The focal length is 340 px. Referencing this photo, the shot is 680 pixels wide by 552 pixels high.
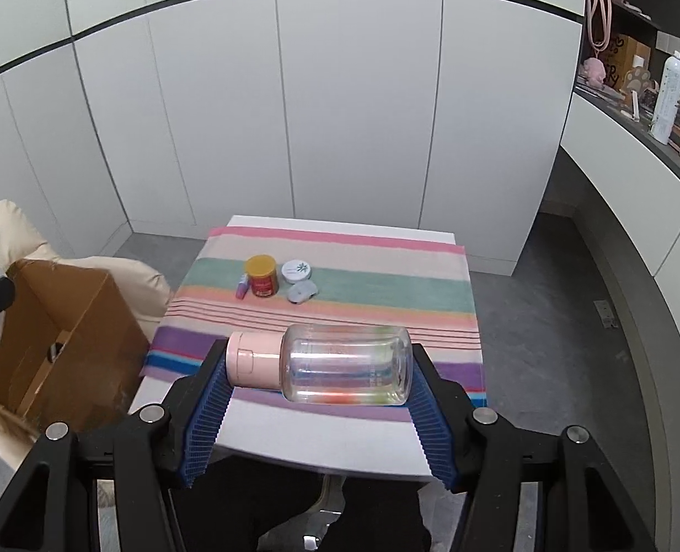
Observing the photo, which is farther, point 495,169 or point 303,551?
point 495,169

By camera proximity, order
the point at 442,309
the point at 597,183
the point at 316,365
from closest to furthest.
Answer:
the point at 316,365, the point at 442,309, the point at 597,183

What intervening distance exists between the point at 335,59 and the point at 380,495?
1012mm

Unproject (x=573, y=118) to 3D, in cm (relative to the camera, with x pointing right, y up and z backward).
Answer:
(70.7, 45.3, -75.5)

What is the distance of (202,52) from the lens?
83.5cm

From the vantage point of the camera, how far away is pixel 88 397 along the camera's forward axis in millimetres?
363

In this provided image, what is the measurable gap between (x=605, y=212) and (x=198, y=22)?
186.5 cm

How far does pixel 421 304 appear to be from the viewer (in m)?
0.611

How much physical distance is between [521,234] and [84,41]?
1840mm

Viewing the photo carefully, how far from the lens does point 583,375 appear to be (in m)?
0.935

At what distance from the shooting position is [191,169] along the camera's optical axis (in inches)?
46.10

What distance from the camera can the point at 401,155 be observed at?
1015 millimetres

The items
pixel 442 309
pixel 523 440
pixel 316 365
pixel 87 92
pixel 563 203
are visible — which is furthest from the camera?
pixel 563 203

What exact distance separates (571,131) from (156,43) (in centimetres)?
134.5

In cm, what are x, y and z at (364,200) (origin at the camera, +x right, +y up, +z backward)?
(8.6, 26.0, -115.7)

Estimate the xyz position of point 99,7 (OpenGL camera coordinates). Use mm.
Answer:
(-835, 956, -681)

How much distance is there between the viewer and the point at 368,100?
2.959 feet

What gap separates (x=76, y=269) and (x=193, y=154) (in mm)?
832

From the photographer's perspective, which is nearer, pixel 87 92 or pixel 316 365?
pixel 316 365

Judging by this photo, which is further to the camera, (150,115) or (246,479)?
(150,115)

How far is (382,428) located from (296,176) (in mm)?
907

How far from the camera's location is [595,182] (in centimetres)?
66.5

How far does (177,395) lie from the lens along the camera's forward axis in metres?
0.082
